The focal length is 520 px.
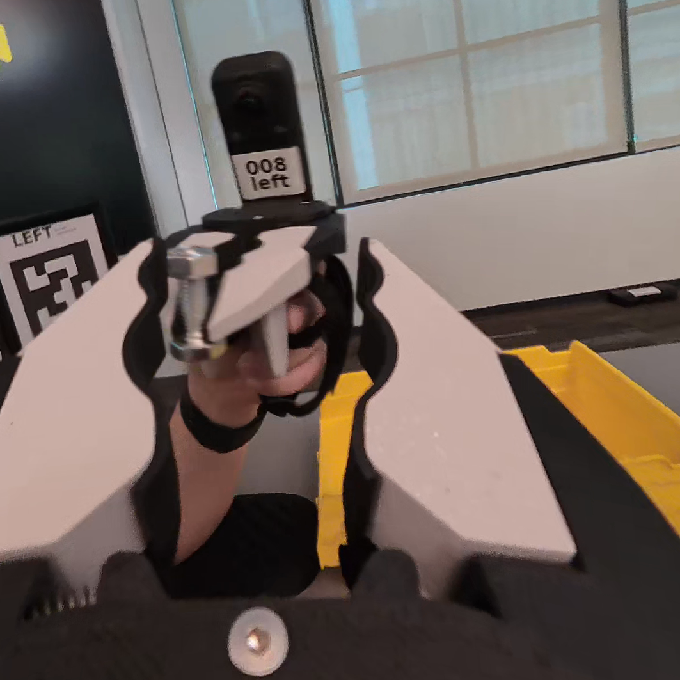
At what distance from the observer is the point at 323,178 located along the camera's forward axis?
290.6cm

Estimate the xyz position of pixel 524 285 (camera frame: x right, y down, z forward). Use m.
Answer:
(1.005, -0.334, 3.076)

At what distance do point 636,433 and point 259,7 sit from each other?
9.419 ft

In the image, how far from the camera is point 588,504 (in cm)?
7.5

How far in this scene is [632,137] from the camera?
2.881 metres

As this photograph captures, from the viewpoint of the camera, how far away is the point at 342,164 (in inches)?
113.15

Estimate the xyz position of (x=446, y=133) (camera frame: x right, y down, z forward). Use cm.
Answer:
(56.0, -115.5, 283.9)

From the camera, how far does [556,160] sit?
2912 millimetres

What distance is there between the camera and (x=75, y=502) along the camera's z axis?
66mm

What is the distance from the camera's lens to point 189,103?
2.630 meters

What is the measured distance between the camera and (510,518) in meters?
0.072

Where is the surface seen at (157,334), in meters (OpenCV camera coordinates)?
(-0.038, -0.001, 0.101)

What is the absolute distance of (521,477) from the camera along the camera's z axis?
7.7 centimetres
